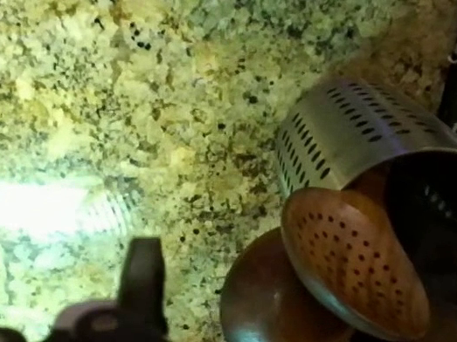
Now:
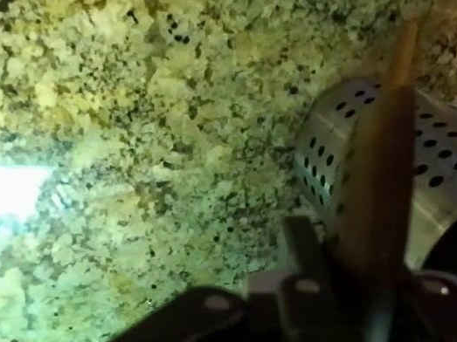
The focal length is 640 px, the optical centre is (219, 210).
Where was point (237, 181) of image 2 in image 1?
[201, 184]
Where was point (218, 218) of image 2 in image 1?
[184, 219]
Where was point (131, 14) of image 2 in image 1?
[98, 21]
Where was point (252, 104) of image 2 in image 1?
[213, 110]
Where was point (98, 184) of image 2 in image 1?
[70, 174]
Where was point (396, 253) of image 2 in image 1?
moved
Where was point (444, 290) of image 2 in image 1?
on the gripper
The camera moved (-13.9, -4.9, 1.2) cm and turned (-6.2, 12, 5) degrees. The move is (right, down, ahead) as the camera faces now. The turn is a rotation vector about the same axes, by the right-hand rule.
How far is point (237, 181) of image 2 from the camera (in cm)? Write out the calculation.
Match in image 1: (201, 184)
Lens distortion: small
Without the rotation = (201, 184) rotated by (6.2, -12, -5) degrees = (58, 120)
Shift in x = 58 − 237 = -179 px
Pixels from centre = 58 − 219 = -161 px
Depth = (focal length × move right − pixels from centre × move ahead) / shift = (640 × (-13.9) − (-161) × 1.2) / (-179) = (-8896 − (-193.2)) / (-179) = -8702.8 / (-179) = 48.6 cm
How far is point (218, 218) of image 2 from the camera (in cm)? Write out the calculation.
Match in image 1: (184, 219)
Lens distortion: small
Without the rotation = (184, 219) rotated by (6.2, -12, -5) degrees = (43, 158)
Shift in x = 43 − 218 = -175 px
Pixels from centre = 43 − 219 = -176 px
Depth = (focal length × move right − pixels from centre × move ahead) / shift = (640 × (-13.9) − (-176) × 1.2) / (-175) = (-8896 − (-211.2)) / (-175) = -8684.8 / (-175) = 49.6 cm
